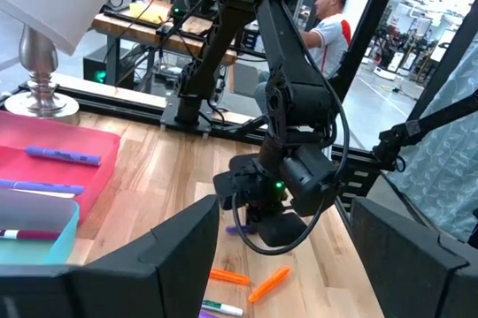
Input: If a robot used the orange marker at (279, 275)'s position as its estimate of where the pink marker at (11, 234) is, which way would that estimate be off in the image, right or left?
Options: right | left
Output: right
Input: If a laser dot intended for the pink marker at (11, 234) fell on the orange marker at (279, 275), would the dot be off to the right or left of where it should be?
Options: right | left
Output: right
